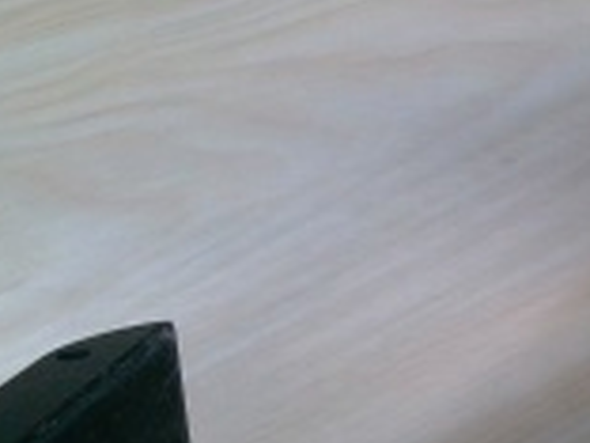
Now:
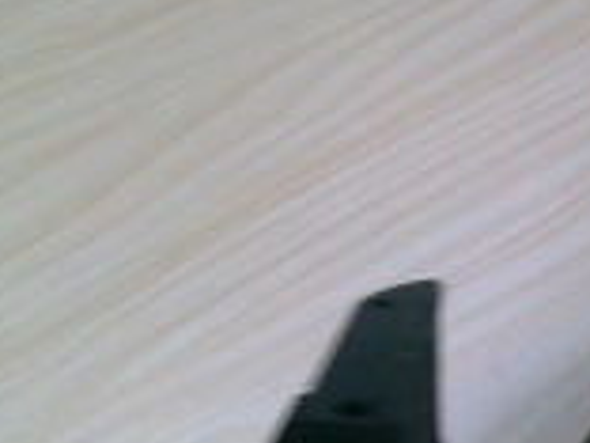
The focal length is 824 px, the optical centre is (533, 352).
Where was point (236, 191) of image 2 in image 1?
out of view
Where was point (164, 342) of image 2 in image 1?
out of view
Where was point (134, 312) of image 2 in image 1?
out of view
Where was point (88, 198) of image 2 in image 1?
out of view
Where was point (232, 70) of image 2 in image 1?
out of view
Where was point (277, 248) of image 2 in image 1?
out of view
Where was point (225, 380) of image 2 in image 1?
out of view
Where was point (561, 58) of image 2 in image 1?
out of view
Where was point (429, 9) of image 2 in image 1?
out of view
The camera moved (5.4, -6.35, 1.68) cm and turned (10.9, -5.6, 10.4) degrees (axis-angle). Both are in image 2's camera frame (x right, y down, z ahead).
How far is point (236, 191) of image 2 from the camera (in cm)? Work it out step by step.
Same point in image 1: out of view, so can't triangulate
Estimated depth ≈ 23.8 cm
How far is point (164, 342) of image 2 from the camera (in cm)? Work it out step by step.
Same point in image 1: out of view, so can't triangulate
Estimated depth ≈ 21.1 cm
